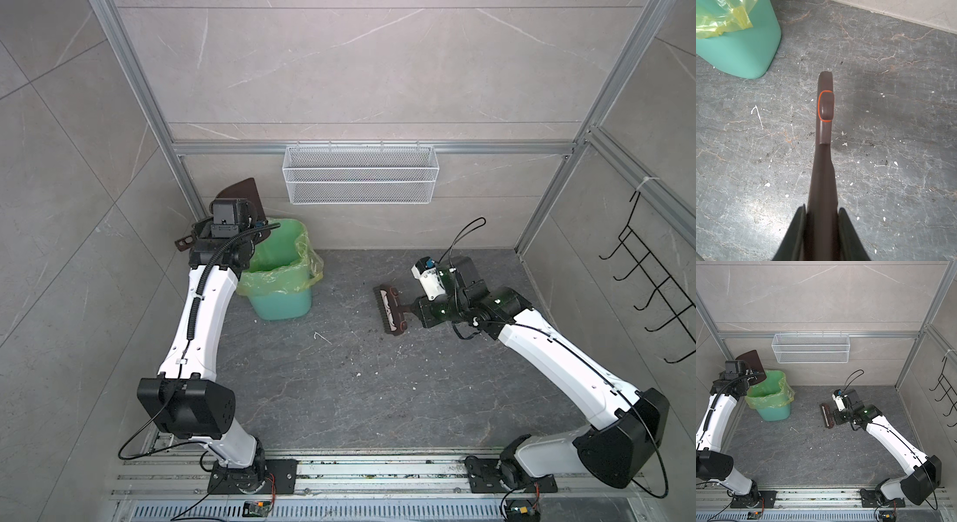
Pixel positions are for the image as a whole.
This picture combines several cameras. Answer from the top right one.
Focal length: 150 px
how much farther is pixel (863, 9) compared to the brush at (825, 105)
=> 27.4 centimeters
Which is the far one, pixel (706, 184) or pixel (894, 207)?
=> pixel (706, 184)
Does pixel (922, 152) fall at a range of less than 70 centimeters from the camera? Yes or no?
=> yes
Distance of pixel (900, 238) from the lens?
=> 27.9 centimeters
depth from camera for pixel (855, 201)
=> 30.3 centimeters
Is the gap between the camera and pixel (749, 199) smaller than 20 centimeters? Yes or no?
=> no
